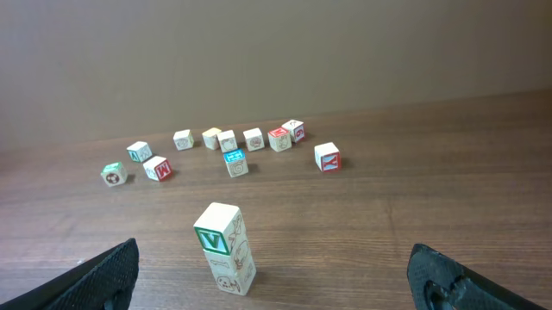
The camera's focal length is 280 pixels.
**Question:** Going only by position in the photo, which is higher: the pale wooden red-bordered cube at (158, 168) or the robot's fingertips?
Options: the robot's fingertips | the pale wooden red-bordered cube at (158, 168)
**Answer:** the pale wooden red-bordered cube at (158, 168)

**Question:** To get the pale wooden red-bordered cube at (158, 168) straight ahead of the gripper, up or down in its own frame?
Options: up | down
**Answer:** down

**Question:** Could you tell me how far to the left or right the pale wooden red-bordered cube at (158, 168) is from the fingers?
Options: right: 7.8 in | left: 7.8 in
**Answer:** left: 7.8 in

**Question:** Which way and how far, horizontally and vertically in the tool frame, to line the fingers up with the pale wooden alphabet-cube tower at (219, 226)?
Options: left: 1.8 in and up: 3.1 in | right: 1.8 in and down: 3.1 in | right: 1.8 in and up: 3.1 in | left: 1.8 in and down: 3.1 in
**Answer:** left: 1.8 in and down: 3.1 in

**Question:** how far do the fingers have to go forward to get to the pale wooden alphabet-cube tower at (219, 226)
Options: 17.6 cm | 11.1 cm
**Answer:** 11.1 cm

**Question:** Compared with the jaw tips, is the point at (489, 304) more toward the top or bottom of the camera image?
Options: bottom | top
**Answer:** bottom

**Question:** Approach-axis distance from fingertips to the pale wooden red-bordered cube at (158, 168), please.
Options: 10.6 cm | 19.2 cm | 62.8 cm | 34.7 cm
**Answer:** 34.7 cm

